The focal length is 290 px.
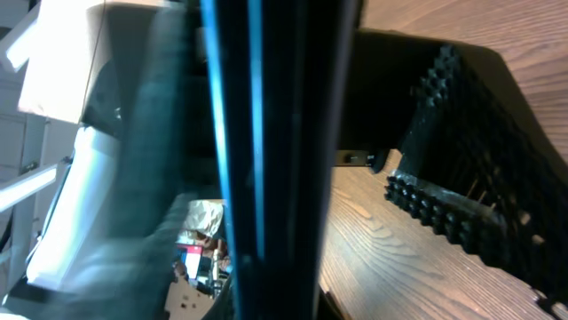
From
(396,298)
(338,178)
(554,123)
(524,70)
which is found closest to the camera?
(554,123)

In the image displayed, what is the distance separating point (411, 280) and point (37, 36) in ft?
3.402

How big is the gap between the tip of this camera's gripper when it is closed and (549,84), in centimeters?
34.8

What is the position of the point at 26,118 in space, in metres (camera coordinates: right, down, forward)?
(-2.847, -0.449, 3.182)

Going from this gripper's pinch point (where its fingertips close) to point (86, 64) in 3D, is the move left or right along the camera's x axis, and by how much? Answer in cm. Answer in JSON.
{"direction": "left", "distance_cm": 54.2}

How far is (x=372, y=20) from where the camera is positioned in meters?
0.705

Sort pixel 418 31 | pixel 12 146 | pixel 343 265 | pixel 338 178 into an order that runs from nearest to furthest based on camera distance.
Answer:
pixel 418 31, pixel 343 265, pixel 338 178, pixel 12 146

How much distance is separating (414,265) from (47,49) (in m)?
1.003

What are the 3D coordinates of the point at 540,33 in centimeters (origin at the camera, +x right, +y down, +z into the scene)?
(27.8, -13.5, 30.7)

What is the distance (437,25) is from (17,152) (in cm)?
424.8

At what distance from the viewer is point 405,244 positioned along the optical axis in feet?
1.416

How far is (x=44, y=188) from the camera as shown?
10.896 feet

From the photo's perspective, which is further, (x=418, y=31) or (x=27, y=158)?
(x=27, y=158)

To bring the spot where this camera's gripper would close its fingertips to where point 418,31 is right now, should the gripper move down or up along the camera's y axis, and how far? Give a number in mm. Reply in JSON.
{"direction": "up", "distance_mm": 264}

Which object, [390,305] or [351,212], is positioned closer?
[390,305]

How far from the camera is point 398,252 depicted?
440mm

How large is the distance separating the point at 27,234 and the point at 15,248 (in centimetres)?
18.4

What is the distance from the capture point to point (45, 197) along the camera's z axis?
3.338m

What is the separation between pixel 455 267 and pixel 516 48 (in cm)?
26.4

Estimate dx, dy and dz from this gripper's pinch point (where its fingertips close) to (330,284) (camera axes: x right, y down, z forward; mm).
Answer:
(107, 236, 528)

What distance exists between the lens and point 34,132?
327.6cm

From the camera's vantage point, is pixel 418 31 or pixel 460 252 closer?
pixel 460 252

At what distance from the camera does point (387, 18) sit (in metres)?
0.634

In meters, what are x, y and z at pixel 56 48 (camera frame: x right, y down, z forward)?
(-0.612, -0.300, 0.775)

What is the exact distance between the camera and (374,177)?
54.8 centimetres

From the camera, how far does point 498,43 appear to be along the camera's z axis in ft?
1.156

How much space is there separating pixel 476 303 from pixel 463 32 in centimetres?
35.6
